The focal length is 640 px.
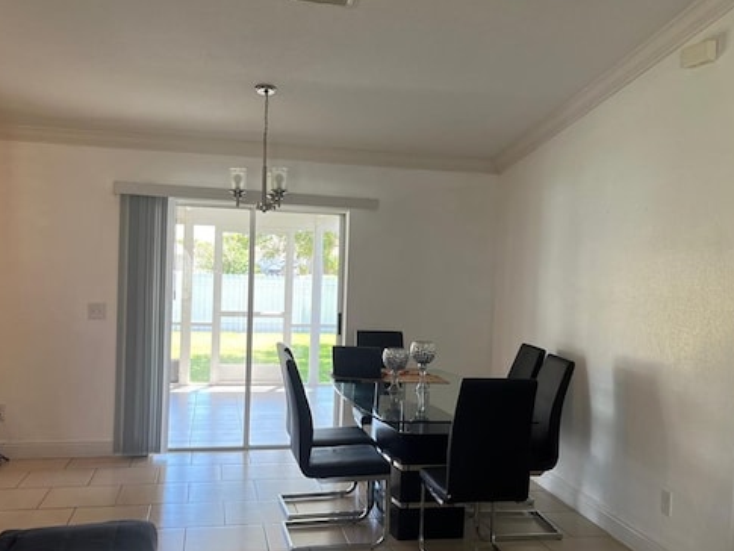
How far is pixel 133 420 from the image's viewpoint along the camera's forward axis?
15.8 feet

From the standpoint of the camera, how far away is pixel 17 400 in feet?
15.4

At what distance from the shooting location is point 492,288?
213 inches

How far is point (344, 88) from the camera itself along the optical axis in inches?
154

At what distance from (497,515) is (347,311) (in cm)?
204

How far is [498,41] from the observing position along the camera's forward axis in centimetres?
321

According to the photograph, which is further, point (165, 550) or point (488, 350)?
point (488, 350)

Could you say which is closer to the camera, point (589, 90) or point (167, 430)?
point (589, 90)

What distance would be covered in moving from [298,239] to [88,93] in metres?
1.92

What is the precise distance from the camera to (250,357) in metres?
5.13

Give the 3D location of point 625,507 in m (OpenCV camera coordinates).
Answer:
(1.41, 1.26, 3.41)

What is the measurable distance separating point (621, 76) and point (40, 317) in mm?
4229

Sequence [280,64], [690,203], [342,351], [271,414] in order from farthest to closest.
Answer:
[271,414]
[342,351]
[280,64]
[690,203]

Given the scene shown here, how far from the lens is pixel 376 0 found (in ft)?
9.22

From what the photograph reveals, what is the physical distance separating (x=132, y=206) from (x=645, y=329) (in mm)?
3625

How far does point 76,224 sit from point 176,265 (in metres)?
0.77

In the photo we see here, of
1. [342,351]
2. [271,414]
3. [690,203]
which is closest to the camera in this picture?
[690,203]

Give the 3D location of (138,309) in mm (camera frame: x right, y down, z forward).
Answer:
(-1714, 257, 4810)

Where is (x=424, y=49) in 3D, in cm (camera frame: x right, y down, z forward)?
(30, -117, 331)

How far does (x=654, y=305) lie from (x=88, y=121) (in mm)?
3956

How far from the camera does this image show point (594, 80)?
369cm

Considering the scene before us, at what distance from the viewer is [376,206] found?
5178 mm

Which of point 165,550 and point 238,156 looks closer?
point 165,550
